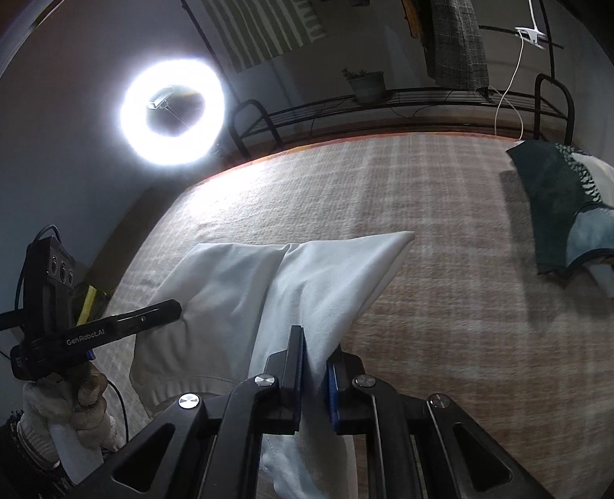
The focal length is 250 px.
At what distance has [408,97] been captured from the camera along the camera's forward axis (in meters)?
0.798

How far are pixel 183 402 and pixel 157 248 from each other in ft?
1.683

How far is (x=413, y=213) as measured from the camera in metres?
0.260

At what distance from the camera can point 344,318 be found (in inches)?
4.08

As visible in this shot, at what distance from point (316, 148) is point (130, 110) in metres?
0.462

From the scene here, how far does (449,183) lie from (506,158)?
0.443 feet

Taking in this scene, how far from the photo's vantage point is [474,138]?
0.322m

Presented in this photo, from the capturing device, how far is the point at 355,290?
0.112 m

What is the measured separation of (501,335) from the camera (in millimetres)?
142

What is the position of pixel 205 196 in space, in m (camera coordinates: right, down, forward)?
(-0.235, -0.126, 0.530)

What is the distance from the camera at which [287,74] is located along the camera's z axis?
116.0 cm

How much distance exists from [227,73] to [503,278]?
4.071 feet

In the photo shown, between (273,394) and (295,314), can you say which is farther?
(295,314)

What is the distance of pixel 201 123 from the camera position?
0.513 metres

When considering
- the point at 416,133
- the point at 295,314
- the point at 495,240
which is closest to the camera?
the point at 295,314

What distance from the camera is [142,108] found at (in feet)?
1.356

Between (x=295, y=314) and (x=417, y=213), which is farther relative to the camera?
(x=417, y=213)

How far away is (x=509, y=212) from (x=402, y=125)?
99.3cm

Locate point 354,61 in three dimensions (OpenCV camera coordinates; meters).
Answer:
(0.245, -1.010, 1.009)

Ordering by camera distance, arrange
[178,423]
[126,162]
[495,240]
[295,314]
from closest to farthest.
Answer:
1. [178,423]
2. [295,314]
3. [495,240]
4. [126,162]

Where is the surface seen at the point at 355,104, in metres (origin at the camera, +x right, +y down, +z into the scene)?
(0.195, -0.603, 0.876)

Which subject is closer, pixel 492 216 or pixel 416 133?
pixel 492 216

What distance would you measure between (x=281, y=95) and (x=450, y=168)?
4.422 ft
